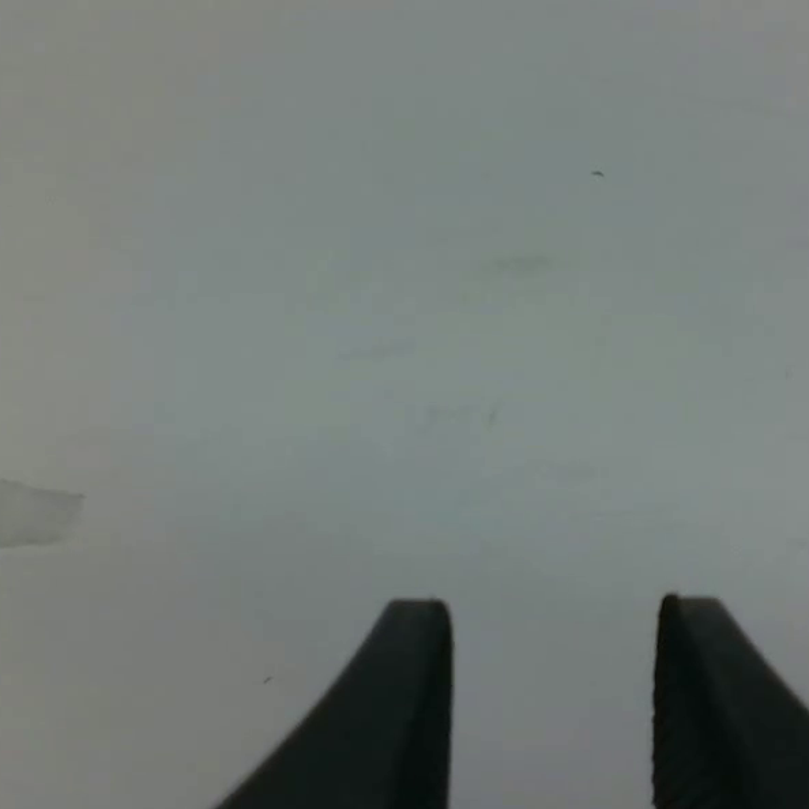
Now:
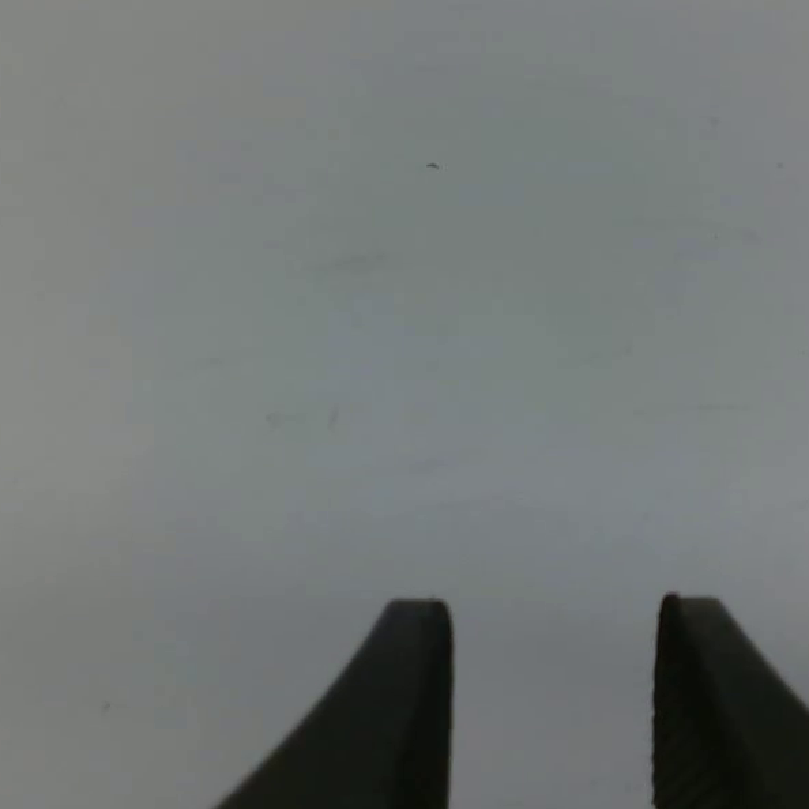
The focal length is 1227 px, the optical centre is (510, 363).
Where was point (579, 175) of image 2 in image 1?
[744, 193]
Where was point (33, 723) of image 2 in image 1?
[194, 688]
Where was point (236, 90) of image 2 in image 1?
[408, 88]
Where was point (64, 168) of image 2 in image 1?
[243, 154]
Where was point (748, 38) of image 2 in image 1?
out of view
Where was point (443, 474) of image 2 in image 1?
[595, 483]
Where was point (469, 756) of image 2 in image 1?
[611, 766]
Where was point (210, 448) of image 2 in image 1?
[370, 437]
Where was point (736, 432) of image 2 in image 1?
out of view
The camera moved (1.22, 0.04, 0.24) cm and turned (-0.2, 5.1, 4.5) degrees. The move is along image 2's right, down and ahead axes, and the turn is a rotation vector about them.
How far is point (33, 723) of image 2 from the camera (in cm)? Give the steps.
In image 1: (194, 688)
Lens distortion: small
With the camera's turn undone = (194, 688) rotated by (0.2, -5.1, -4.5) degrees = (102, 721)
Parallax in x = 102 - 33 = 69 px
Pixels from centre = 102 - 510 = -408 px
Depth = (focal length × move right - pixels from centre × move ahead) / parallax = (1227 × 1.22 - (-408) × 0.24) / 69 = (1496.94 - (-97.92)) / 69 = 1594.86 / 69 = 23.1 cm
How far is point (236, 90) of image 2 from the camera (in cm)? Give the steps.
In image 1: (408, 88)
Lens distortion: small
With the camera's turn undone = (408, 88) rotated by (0.2, -5.1, -4.5) degrees = (275, 93)
Parallax in x = 275 - 236 = 39 px
Pixels from centre = 275 - 510 = -235 px
Depth = (focal length × move right - pixels from centre × move ahead) / parallax = (1227 × 1.22 - (-235) × 0.24) / 39 = (1496.94 - (-56.4)) / 39 = 1553.34 / 39 = 39.8 cm
